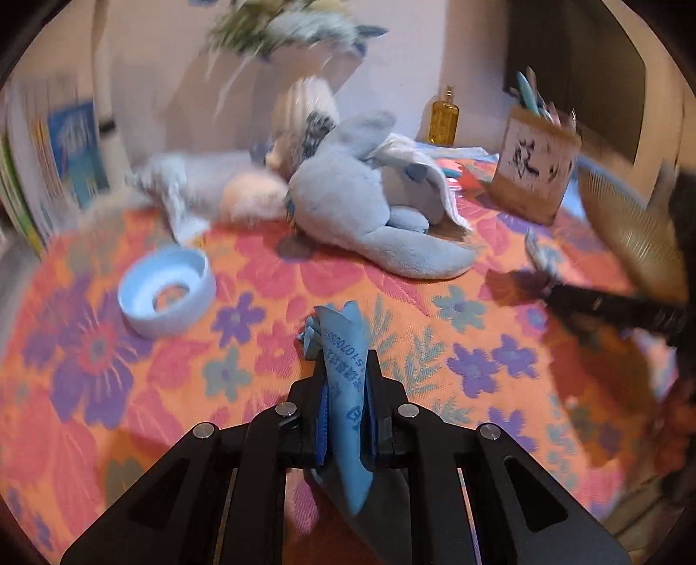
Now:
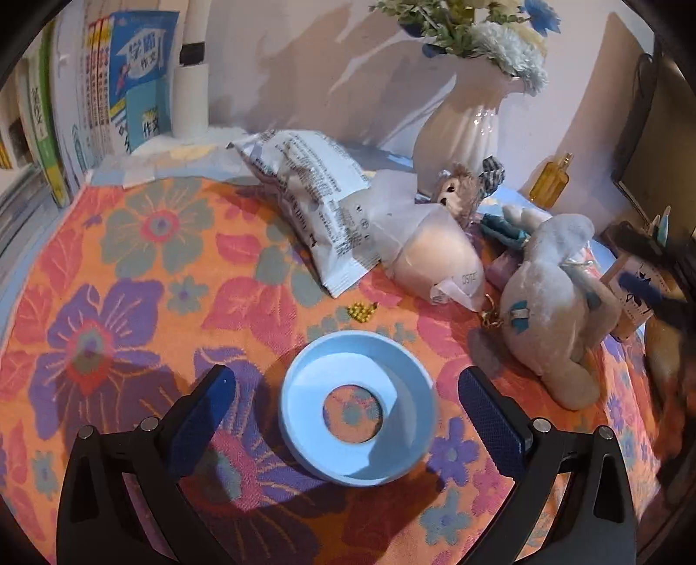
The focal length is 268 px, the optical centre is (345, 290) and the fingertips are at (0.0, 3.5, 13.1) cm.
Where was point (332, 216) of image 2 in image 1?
[174, 197]
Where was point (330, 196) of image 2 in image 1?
[173, 185]
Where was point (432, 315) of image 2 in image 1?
[249, 235]
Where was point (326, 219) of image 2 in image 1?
[172, 200]
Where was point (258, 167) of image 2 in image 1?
[140, 187]
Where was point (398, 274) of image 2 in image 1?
[221, 217]
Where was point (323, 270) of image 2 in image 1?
[174, 231]
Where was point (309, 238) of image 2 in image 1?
[168, 216]
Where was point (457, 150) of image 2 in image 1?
[291, 120]
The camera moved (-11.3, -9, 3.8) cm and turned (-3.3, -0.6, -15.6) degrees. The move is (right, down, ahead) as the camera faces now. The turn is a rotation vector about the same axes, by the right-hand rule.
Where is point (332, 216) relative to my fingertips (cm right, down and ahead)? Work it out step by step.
Same point in image 1: (174, 197)
Lens distortion: too large to triangulate
Depth by eye ≈ 15.1 cm
Right of the camera = (x − centre x) × depth ÷ focal length = (332 − 345) × 15.1 ÷ 268 = -0.7 cm
Down from the camera = (y − centre y) × depth ÷ focal length = (216 − 290) × 15.1 ÷ 268 = -4.2 cm
Offset = (right, down, depth) − fingertips = (-0.7, -4.2, 15.1) − (0.0, 3.5, 13.1) = (-0.7, -7.7, 2.0) cm
Would closing now pinch that exact spot? no
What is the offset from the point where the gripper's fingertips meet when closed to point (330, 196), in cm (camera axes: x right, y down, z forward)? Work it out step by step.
Same point in image 1: (173, 185)
Lens distortion: too large to triangulate
Depth by eye ≈ 15.2 cm
Right of the camera ≈ -0.8 cm
Down from the camera ≈ -5.6 cm
Offset = (right, down, depth) − fingertips = (-0.8, -5.6, 15.2) − (0.0, 3.5, 13.1) = (-0.8, -9.1, 2.1) cm
Would closing now pinch that exact spot? no
